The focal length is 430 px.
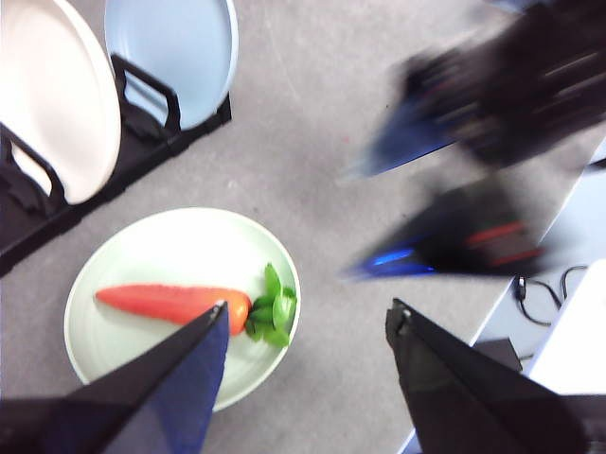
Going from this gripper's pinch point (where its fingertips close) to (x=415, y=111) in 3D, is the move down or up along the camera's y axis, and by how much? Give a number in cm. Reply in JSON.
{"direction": "up", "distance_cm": 8.8}

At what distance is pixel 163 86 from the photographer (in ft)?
1.54

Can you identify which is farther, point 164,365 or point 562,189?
point 562,189

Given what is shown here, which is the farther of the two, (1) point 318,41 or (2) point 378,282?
(1) point 318,41

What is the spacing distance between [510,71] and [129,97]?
1.545ft

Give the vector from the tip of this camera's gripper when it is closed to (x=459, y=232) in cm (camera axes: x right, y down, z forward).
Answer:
(7.0, -2.5, 6.8)

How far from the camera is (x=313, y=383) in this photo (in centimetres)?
37.4

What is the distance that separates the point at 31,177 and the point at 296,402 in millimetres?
360

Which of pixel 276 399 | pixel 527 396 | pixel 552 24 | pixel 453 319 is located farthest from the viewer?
pixel 453 319

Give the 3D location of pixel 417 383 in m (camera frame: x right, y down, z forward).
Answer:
(0.027, 0.039, 0.107)

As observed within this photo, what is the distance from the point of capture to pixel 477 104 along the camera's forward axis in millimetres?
202

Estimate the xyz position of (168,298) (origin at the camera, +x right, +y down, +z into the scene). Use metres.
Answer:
(-0.123, 0.061, 0.373)

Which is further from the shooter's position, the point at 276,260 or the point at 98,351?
the point at 276,260

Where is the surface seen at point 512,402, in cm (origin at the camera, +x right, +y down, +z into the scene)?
(3.3, 2.9, 7.1)

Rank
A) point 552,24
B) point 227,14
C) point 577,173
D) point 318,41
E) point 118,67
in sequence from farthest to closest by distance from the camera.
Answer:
point 318,41 > point 577,173 > point 118,67 > point 227,14 > point 552,24

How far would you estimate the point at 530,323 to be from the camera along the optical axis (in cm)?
127.2

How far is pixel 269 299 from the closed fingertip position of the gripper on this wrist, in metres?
0.25

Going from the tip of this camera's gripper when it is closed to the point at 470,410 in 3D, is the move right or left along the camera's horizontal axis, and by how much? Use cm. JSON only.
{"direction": "right", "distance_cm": 3.0}

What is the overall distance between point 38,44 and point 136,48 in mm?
115

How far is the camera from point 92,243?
1.448 feet

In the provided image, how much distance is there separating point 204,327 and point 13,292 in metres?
0.39

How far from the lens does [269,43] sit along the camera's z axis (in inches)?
26.07

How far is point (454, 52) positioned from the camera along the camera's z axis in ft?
0.68

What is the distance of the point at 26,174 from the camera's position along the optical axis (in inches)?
18.03

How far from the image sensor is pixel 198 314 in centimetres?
36.5

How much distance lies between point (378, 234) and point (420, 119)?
25.3 cm

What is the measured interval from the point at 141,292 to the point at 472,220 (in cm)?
29.3
